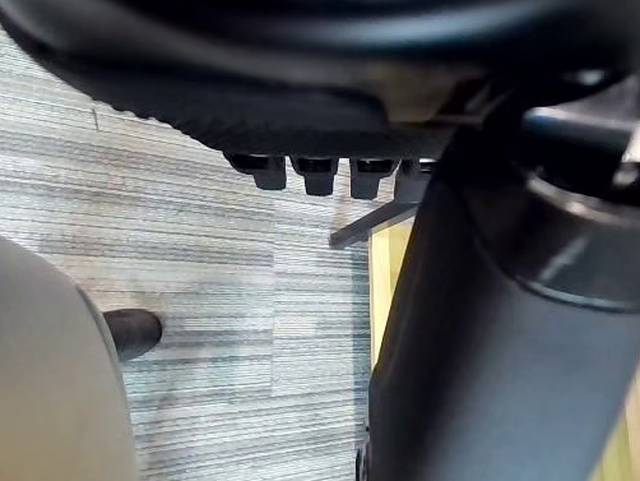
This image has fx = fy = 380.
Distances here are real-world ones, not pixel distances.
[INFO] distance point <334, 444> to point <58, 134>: 585 mm.
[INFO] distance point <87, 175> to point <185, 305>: 211 mm.
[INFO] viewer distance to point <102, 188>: 532 mm.
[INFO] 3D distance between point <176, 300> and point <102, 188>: 176 mm.
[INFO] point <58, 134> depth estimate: 521 mm.
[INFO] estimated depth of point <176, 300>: 545 mm.
